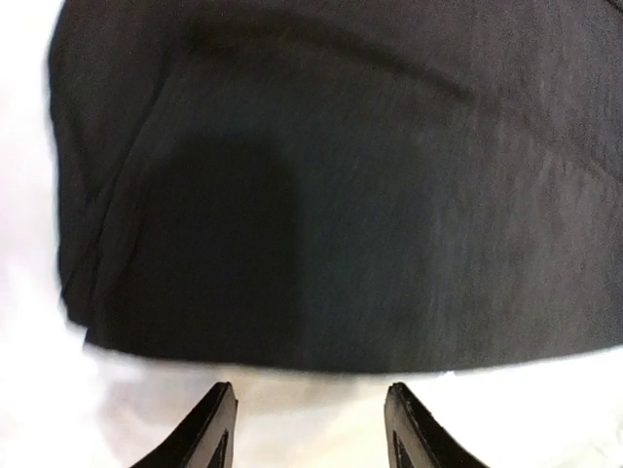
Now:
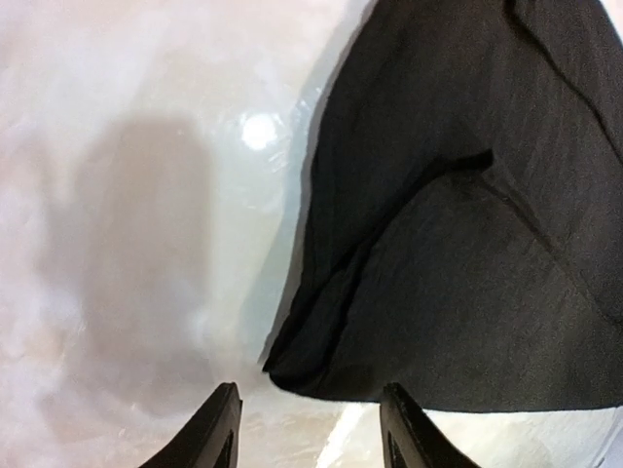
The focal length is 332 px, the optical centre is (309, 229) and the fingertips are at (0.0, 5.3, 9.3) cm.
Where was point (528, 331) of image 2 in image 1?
[498, 241]
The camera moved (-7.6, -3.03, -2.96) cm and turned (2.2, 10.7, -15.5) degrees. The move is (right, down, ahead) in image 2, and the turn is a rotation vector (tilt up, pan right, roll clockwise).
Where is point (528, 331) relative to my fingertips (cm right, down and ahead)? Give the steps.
In image 1: (498, 241)
Lens distortion: too large to triangulate
Depth ≈ 14.3 cm
Right of the camera ≈ 11.5 cm
Down from the camera ≈ 5.4 cm
From the fingertips = (right, down, depth) - fingertips = (11.5, 5.4, 14.3) - (0.0, 5.3, 9.3) = (11.5, 0.1, 5.0) cm
If I closed now, would that point be between the fingertips? no
